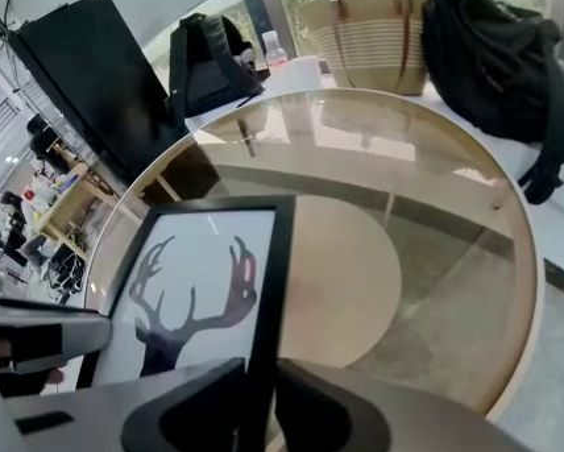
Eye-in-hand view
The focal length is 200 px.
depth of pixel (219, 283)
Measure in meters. I'd say 0.126m.
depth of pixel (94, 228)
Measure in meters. I'd say 1.215m.
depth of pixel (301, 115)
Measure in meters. I'd say 0.425m.
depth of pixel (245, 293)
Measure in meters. I'd say 0.121m.
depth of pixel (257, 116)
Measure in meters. I'd say 0.442m.
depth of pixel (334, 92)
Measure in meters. I'd say 0.379m.
